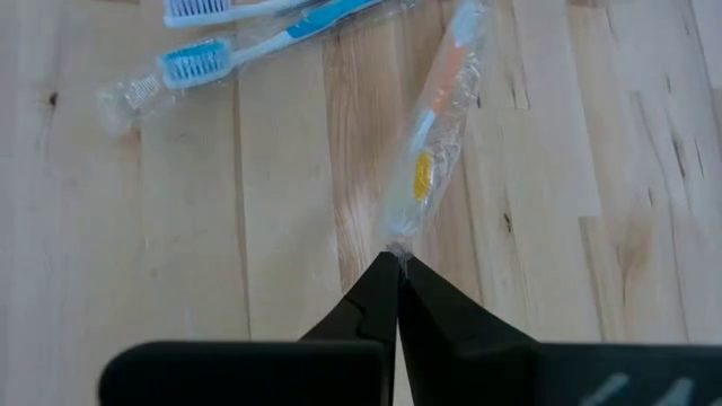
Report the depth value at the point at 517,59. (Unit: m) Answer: 0.234 m
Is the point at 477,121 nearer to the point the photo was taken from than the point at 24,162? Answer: No
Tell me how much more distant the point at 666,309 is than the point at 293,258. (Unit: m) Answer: 0.060 m
